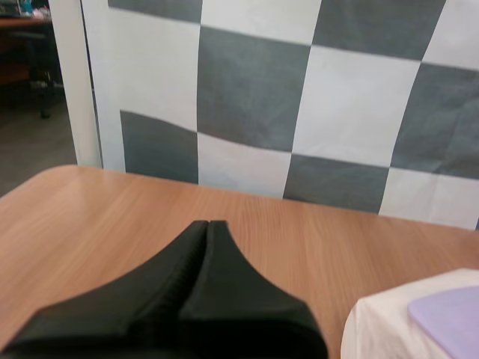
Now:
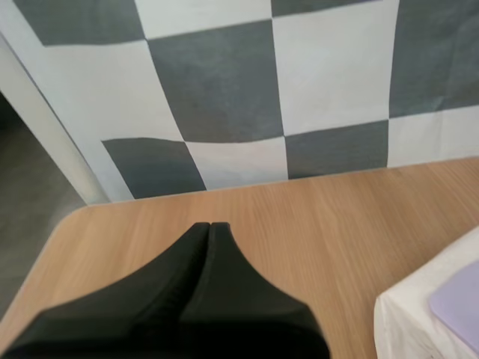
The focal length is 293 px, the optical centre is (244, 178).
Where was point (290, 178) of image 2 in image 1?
[284, 197]
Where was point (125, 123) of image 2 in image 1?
[150, 96]
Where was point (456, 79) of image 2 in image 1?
[455, 149]
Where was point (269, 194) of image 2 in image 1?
[261, 205]
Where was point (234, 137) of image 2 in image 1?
[245, 140]
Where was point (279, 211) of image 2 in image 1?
[267, 220]
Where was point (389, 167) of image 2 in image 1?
[380, 214]
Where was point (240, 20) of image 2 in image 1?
[285, 37]
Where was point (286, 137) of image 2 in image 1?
[293, 154]
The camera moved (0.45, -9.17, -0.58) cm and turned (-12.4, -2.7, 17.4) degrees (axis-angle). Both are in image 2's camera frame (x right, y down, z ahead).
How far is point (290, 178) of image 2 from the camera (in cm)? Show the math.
Same point in image 1: (284, 197)
Lens distortion: small
Corrected for the turn = (284, 197) rotated by (12.4, 2.7, -17.4) degrees = (293, 119)
Disparity in y = 119 - 178 = -59 px
Pixels from centre = 119 - 178 = -59 px
Depth = (focal length × move down - pixels from centre × move ahead) / disparity = (293 × (-9.17) - (-59) × (-0.58)) / (-59) = (-2686.81 - 34.22) / (-59) = -2721.03 / (-59) = 46.1 cm
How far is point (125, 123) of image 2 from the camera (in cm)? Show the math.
Same point in image 1: (150, 96)
Lens distortion: small
Corrected for the turn = (150, 96) rotated by (12.4, 2.7, -17.4) degrees = (127, 58)
Disparity in y = 58 - 123 = -65 px
Pixels from centre = 58 - 178 = -120 px
Depth = (focal length × move down - pixels from centre × move ahead) / disparity = (293 × (-9.17) - (-120) × (-0.58)) / (-65) = (-2686.81 - 69.6) / (-65) = -2756.41 / (-65) = 42.4 cm
